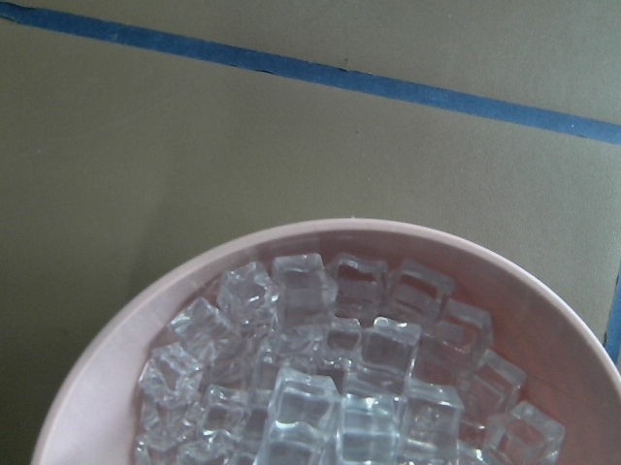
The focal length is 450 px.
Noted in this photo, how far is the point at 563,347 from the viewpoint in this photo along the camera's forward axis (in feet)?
0.512

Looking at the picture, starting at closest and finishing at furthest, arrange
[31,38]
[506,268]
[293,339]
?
[506,268] → [293,339] → [31,38]

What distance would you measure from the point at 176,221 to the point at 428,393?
147 mm

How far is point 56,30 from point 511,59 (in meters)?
0.236

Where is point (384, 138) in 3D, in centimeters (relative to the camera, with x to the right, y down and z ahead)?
(3.8, -4.9, 23.6)

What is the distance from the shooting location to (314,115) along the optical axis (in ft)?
0.769

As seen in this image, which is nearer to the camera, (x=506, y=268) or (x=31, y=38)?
(x=506, y=268)

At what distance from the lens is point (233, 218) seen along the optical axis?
0.236 meters

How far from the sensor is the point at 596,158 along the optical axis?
0.241m

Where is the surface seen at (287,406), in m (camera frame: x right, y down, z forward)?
(-0.010, 0.071, 0.181)

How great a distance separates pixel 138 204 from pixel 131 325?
0.342 ft

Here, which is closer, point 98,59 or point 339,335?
point 339,335

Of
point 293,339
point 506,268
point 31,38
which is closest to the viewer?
point 506,268

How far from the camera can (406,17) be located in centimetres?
23.4

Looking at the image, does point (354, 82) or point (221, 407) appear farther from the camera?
point (354, 82)

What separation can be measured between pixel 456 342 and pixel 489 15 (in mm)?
170

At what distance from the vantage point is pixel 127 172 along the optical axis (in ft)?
0.761

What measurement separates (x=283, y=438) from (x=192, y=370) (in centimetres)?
4.6

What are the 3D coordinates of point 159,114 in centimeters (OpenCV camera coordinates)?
(-7.8, -6.0, 23.1)

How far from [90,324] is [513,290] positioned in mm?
204

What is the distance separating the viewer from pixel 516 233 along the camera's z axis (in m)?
0.241

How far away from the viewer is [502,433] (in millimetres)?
187

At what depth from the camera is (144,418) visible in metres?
0.190
